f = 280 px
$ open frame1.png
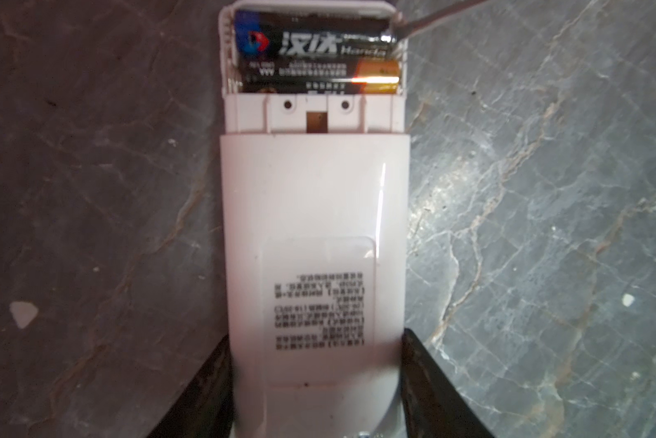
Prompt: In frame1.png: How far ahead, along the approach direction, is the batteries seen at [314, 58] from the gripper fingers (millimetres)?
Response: 21

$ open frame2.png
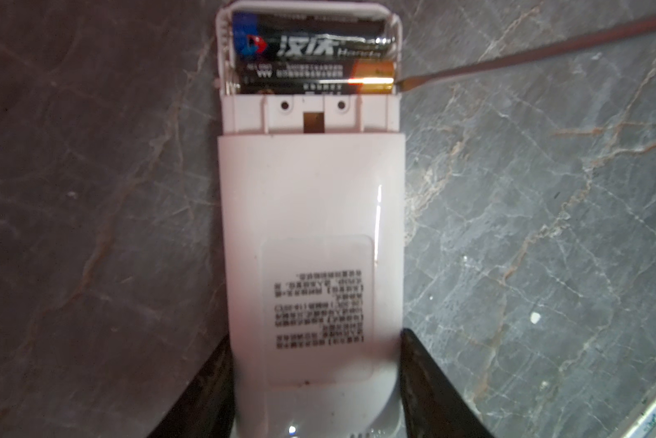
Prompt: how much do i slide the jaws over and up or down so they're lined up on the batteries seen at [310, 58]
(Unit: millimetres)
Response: left by 1 / up by 83

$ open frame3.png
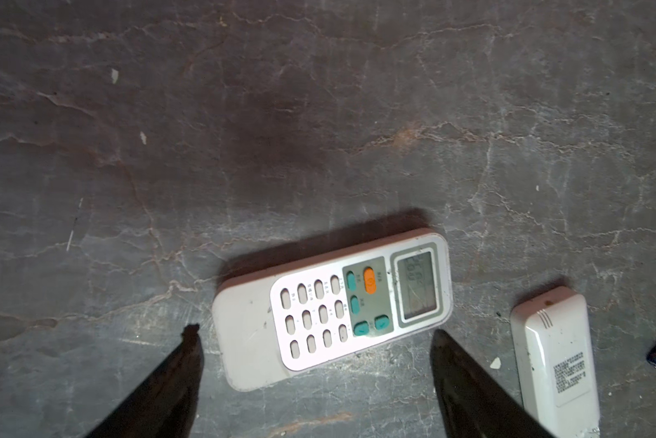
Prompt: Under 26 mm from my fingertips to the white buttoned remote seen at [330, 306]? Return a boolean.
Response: false

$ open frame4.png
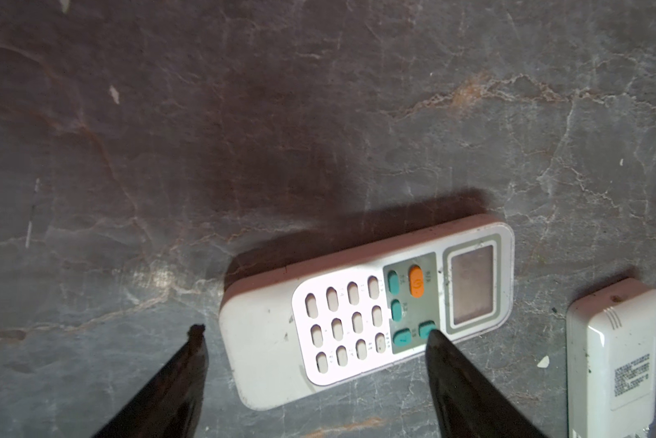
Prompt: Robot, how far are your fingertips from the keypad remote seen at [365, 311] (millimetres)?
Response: 39

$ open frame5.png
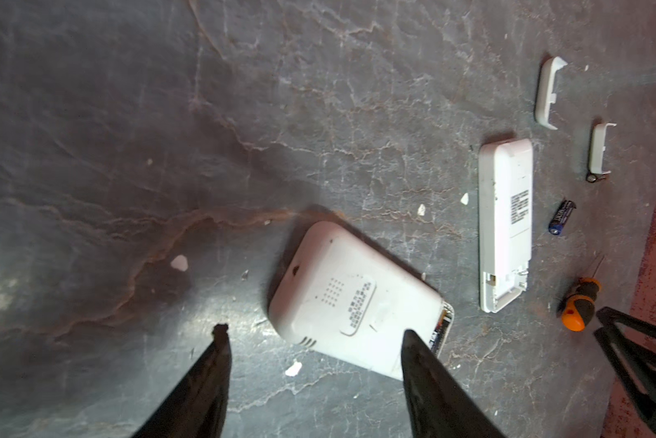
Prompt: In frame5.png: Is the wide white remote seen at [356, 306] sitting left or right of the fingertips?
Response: right

